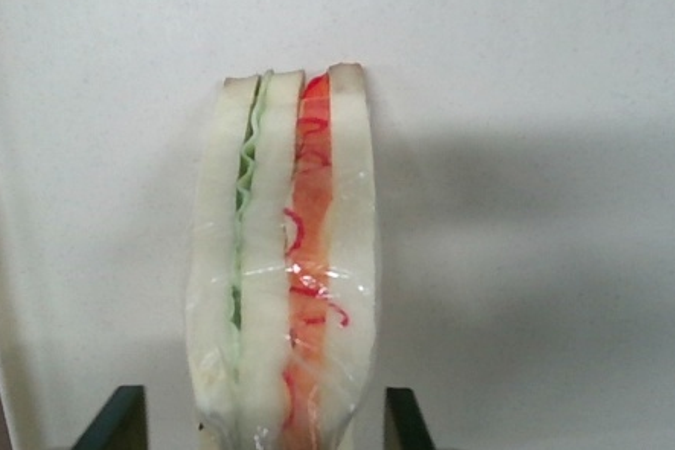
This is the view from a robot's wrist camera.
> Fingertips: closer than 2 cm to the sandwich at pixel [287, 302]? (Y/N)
N
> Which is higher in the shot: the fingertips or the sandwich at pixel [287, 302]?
the sandwich at pixel [287, 302]
